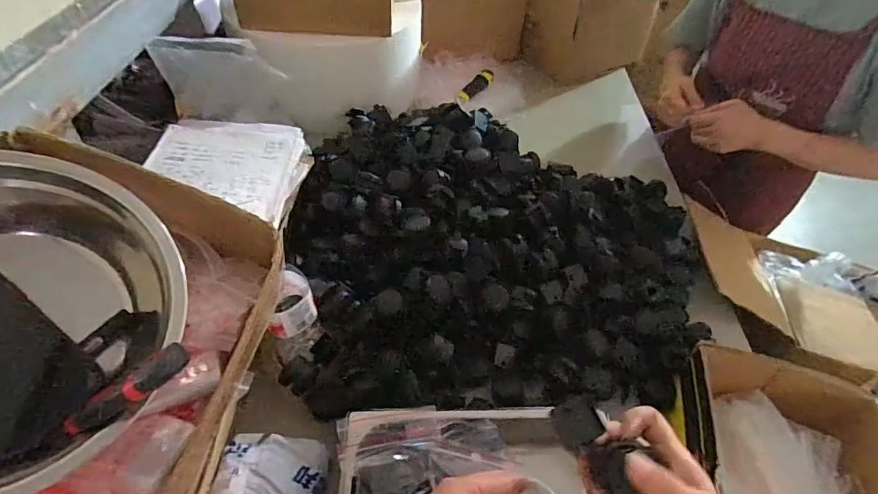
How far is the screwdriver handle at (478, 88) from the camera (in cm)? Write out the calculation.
Edge pixels: (459, 102), (492, 71)
Physical span ≈ 11.4 cm
Span in the image = √((492 − 459)² + (102 − 71)²) = 45 px
Focal length ≈ 480 px
Depth = focal length × physical span / span in the image = 480 × 11.4 / 45 = 121.6 cm
